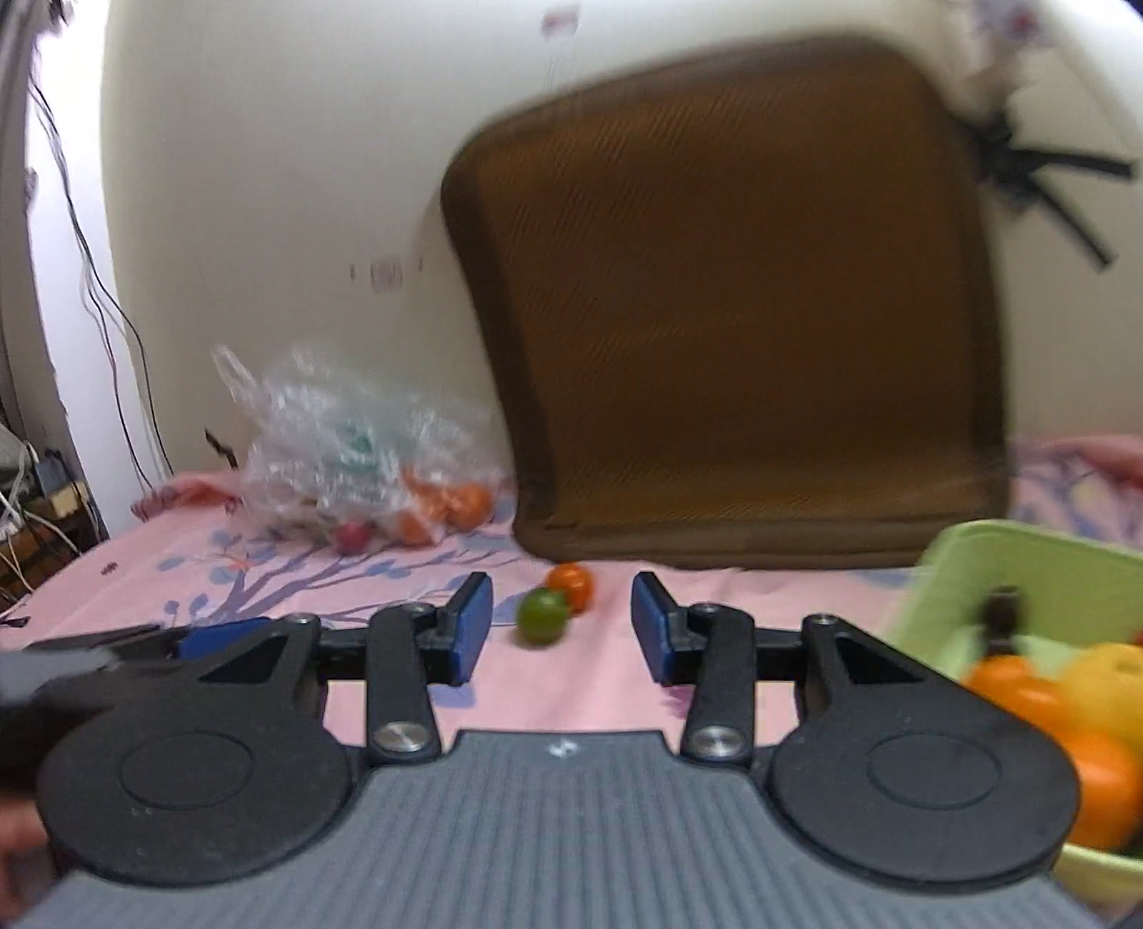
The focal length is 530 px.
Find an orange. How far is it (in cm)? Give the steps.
Pixel: (573, 579)
Edge pixels: (554, 567), (591, 601)
Apparent size = sqrt((591 - 554)^2 + (601 - 567)^2) = 50 px
Real size: about 2.9 cm
Distance = focal length * real size / apparent size = 530 * 2.9 / 50 = 30.7 cm
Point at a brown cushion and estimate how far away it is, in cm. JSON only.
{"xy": [728, 275], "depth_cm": 32.3}
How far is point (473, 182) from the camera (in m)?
0.361
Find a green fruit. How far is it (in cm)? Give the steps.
Pixel: (541, 614)
Edge pixels: (537, 644), (548, 589)
Apparent size = sqrt((548 - 537)^2 + (644 - 589)^2) = 56 px
Real size: about 3.1 cm
Distance = focal length * real size / apparent size = 530 * 3.1 / 56 = 29.3 cm
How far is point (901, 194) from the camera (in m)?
0.256
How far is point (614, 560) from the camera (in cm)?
35.0
